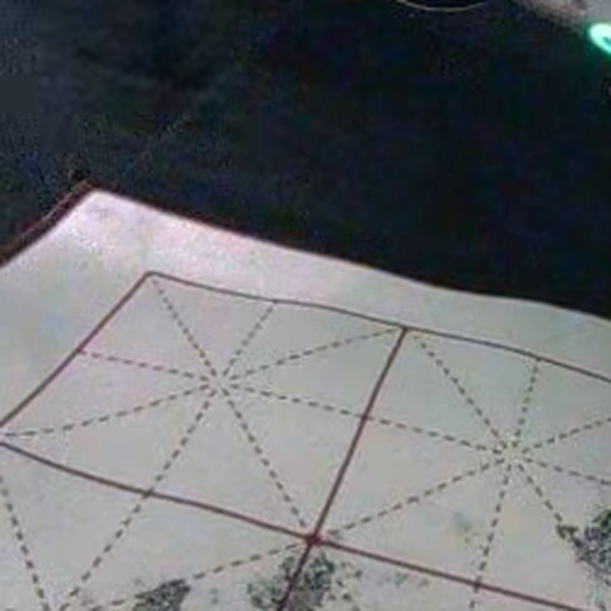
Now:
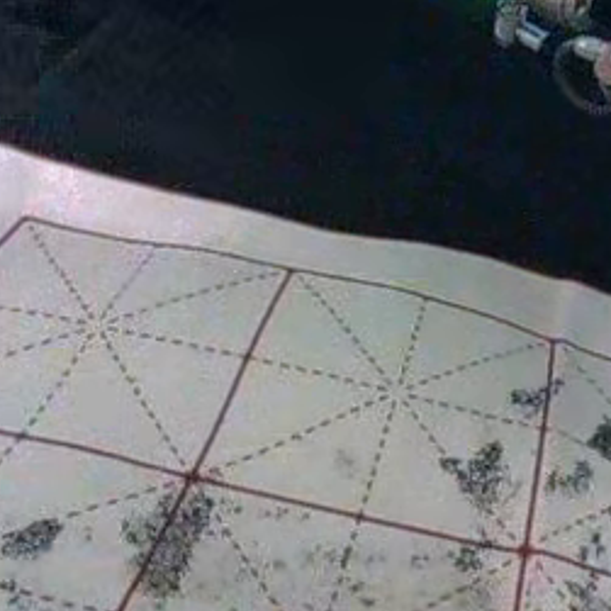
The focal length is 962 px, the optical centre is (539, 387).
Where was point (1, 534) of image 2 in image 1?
[132, 594]
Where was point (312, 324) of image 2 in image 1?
[428, 384]
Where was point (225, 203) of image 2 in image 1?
[339, 259]
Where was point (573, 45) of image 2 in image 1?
out of view
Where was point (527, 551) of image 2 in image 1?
out of view
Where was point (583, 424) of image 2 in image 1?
out of view
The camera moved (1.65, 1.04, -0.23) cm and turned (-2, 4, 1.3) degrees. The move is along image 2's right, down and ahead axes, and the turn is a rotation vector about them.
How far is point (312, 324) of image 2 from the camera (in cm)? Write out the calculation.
In image 1: (428, 384)
Lens distortion: small
Corrected for the turn = (428, 384) rotated by (2, -4, -1.3) degrees = (359, 353)
Disparity in x = 359 - 312 = 47 px
Pixels from centre = 359 - 539 = -180 px
Depth = (focal length · move right - pixels from centre · move ahead) / disparity = (962 · 1.65 - (-180) · (-0.23)) / 47 = (1587.3 - 41.4) / 47 = 1545.9 / 47 = 32.9 cm
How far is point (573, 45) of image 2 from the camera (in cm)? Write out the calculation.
In image 1: out of view, so can't triangulate
Depth ≈ 29.1 cm
